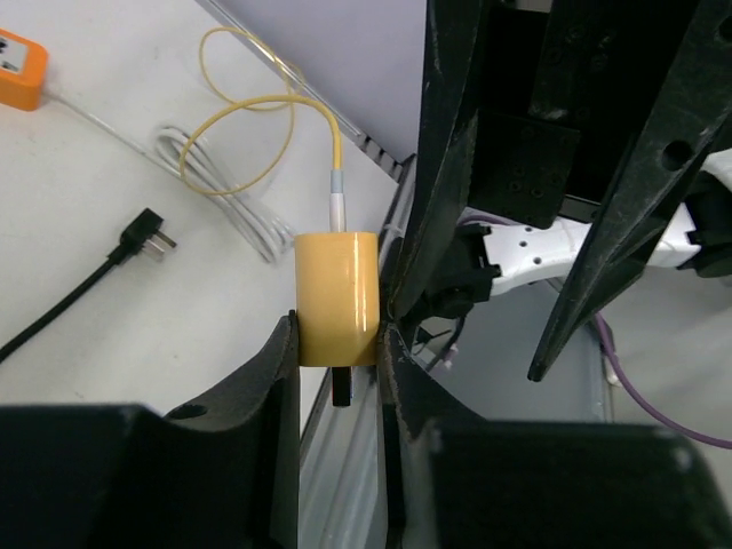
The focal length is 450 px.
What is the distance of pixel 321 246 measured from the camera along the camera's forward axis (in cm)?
13.9

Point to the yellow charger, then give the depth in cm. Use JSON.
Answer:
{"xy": [339, 297], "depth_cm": 13.8}

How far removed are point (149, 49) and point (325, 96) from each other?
0.274m

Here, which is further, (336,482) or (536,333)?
(536,333)

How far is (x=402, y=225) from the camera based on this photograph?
25.20 inches

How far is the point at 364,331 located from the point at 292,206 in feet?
1.345

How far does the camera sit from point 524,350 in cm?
71.7

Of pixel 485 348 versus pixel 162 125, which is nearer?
pixel 162 125

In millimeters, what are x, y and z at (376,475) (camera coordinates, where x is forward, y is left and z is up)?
(456, -13, -202)

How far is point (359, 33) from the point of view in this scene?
2.017 ft

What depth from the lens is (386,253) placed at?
59.3cm

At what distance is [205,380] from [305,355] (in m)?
0.283

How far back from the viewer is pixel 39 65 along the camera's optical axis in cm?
36.7

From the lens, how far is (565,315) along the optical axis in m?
0.140

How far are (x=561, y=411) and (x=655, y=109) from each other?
2.266 ft

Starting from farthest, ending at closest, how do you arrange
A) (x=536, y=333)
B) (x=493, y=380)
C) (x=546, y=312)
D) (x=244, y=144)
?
1. (x=546, y=312)
2. (x=536, y=333)
3. (x=493, y=380)
4. (x=244, y=144)

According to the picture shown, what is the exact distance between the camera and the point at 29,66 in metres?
0.361

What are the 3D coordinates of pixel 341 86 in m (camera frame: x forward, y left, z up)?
(0.679, 0.035, 0.291)
